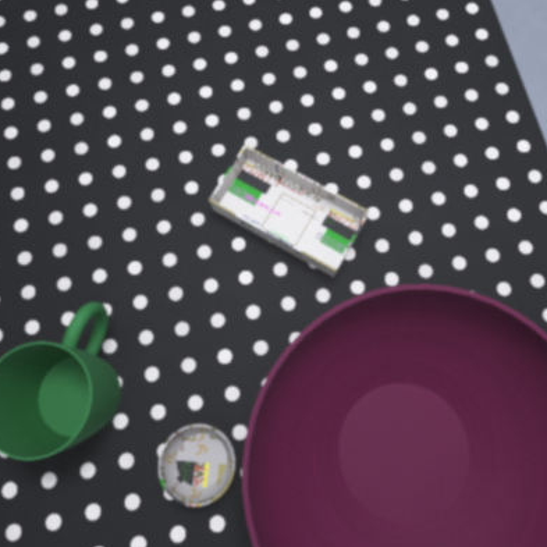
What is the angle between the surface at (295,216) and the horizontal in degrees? 0
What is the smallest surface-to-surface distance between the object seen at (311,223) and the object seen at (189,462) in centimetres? 14.3
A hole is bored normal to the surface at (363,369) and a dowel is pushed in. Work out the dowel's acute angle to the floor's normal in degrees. 38
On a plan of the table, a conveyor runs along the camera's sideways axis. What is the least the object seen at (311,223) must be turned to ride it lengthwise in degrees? 30
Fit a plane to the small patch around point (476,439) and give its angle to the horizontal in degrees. 35
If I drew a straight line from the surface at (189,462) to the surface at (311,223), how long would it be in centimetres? 20.7
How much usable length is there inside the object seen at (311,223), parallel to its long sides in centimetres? 11.2
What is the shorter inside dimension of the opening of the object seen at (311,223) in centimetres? 5.3
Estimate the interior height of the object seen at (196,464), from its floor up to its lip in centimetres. 2.0
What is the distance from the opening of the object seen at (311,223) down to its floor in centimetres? 2.4
